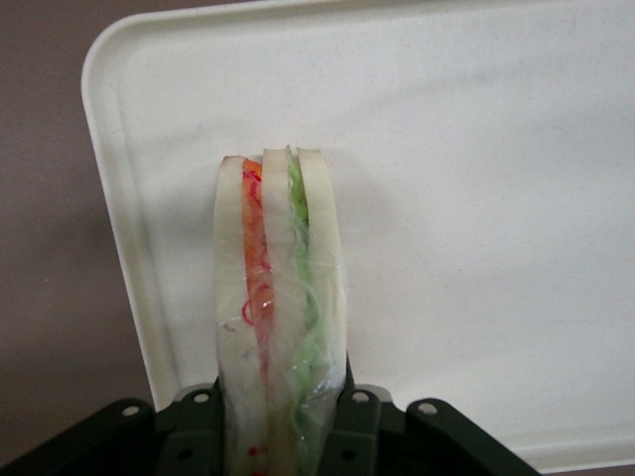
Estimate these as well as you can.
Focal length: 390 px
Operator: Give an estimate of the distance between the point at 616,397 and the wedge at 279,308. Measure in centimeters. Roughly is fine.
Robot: About 23 centimeters
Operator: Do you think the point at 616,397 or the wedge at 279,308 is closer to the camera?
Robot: The wedge at 279,308
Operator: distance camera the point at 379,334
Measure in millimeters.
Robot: About 218 millimeters
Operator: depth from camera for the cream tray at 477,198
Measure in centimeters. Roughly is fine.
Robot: About 20 centimeters
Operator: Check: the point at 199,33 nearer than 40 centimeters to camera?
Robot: Yes
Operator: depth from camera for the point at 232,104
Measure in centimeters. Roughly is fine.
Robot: About 19 centimeters
